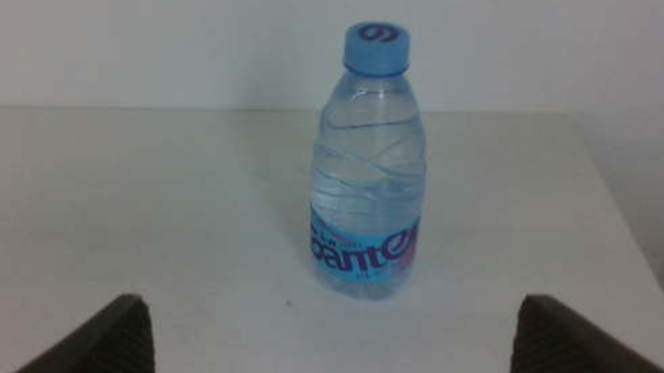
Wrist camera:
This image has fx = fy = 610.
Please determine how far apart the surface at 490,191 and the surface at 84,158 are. Taking depth into account, the surface at 490,191 and the surface at 84,158 are 32.3cm apart.
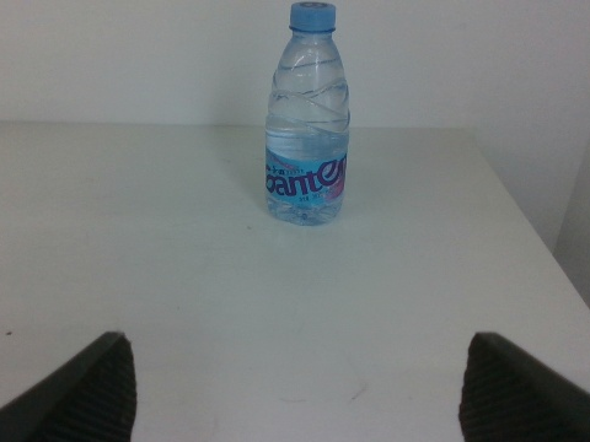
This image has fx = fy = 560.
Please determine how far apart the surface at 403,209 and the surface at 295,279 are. Taking depth into account, the surface at 403,209 and the surface at 295,279 are 14.2cm apart.
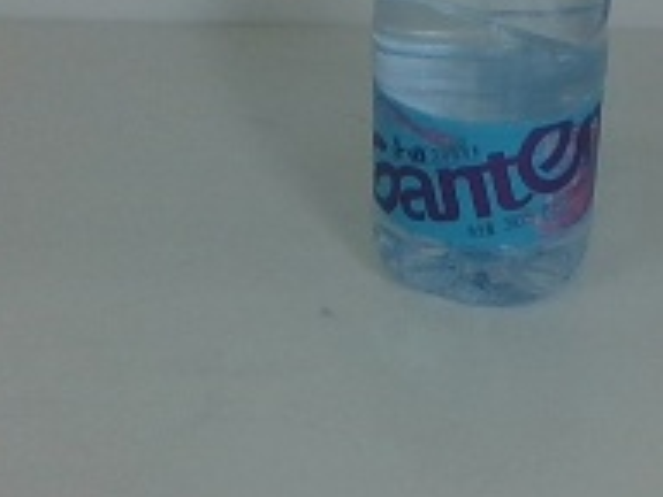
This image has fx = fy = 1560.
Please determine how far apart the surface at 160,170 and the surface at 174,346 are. Taking depth into account, the surface at 160,170 and the surface at 174,346 are 11.1cm apart.
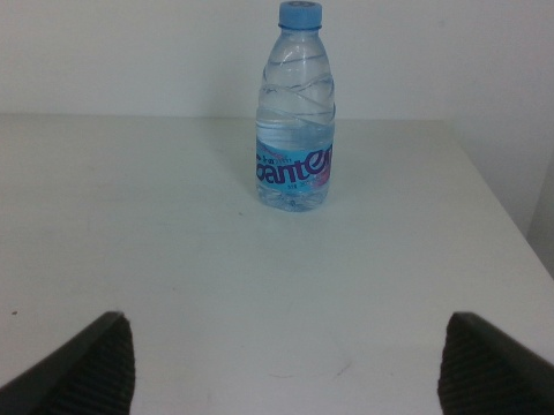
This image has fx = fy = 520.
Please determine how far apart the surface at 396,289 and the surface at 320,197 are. Taking depth into account, the surface at 396,289 and the surface at 320,197 are 11.9cm apart.
